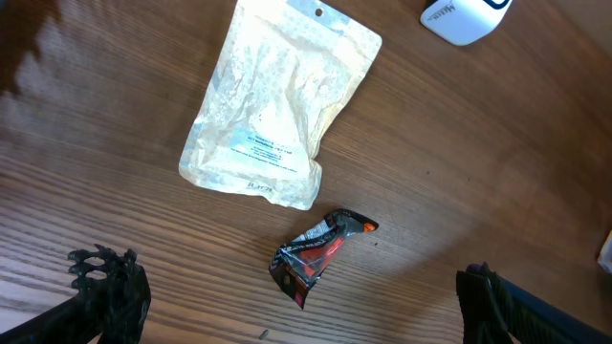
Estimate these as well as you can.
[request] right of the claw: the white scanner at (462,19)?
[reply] yes
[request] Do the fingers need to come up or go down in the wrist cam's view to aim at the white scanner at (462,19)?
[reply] up
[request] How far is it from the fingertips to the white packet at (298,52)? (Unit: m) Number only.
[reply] 0.280
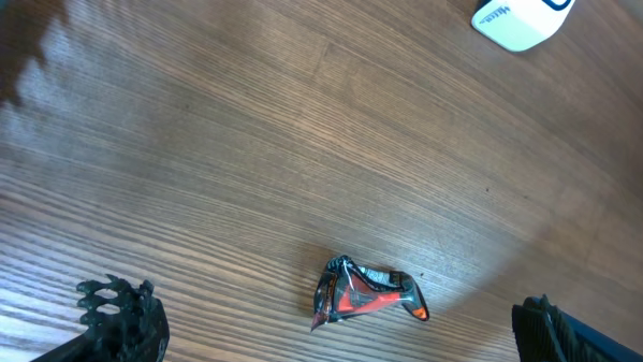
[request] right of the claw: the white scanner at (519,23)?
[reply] yes
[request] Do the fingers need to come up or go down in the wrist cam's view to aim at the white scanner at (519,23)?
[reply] up
